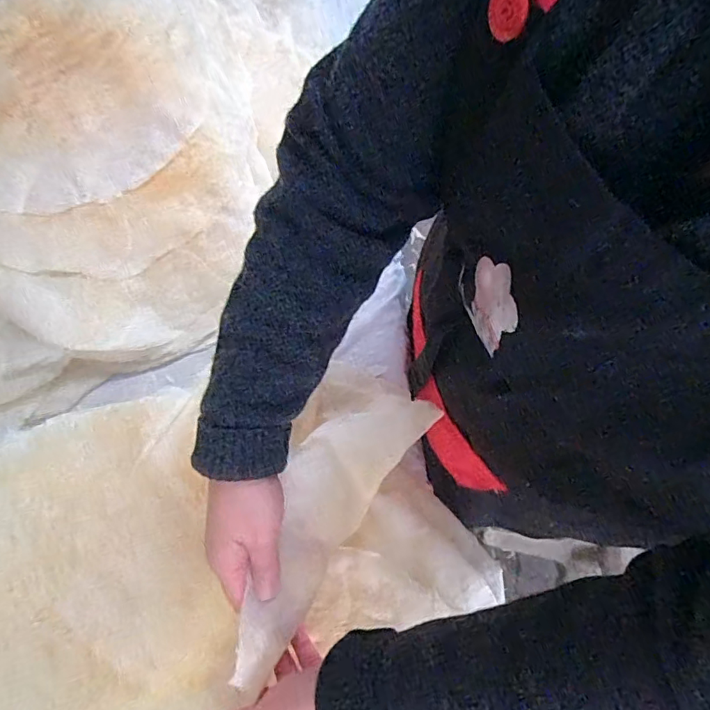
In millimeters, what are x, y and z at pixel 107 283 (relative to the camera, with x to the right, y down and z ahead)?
(-272, -79, 552)

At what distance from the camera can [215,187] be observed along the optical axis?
58.2 centimetres

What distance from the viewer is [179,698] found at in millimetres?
397

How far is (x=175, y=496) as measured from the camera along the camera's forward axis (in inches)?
19.08

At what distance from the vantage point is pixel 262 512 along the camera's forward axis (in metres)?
0.331

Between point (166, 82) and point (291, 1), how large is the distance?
0.348 m

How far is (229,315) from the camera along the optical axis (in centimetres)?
32.6

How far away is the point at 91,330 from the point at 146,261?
0.096 meters

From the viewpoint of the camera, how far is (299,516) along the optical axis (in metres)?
0.381

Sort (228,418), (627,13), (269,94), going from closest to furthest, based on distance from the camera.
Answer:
(627,13), (228,418), (269,94)

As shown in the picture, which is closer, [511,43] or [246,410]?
[511,43]

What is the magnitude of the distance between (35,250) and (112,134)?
0.501ft

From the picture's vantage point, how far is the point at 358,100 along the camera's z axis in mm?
281

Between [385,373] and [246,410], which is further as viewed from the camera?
[385,373]

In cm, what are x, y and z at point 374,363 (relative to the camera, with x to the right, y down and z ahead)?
(2.3, 1.0, 59.5)

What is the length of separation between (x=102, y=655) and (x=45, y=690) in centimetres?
4.9

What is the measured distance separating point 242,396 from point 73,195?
0.378m

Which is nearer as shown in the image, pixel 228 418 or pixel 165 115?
pixel 228 418

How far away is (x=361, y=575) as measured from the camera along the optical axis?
47.3 cm

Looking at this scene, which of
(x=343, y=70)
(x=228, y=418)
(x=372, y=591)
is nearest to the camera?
(x=343, y=70)

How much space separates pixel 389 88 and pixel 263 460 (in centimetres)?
23.2

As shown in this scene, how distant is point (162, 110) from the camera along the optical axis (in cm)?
57.4

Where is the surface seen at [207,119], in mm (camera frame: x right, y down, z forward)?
(-173, -277, 591)
